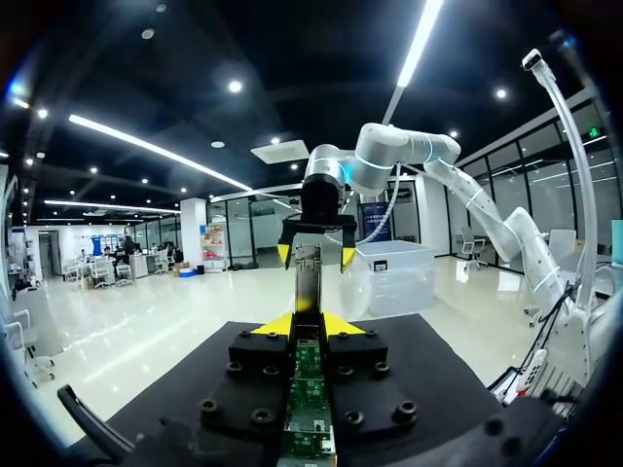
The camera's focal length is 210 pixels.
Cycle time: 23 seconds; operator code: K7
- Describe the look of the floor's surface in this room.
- Pale, glossy and reflective
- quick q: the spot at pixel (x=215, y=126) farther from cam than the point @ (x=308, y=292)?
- Yep
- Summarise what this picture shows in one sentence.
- A fisheye view of a bright, open office with a white robot arm reaching over a dark work surface, where a green circuit board sits between black and yellow gripper parts.
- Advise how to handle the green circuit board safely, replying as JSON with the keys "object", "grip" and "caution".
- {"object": "green circuit board", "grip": "hold it gently by its edges", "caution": "avoid bending it, touching its components or exposing it to static"}
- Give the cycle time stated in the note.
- 23 seconds
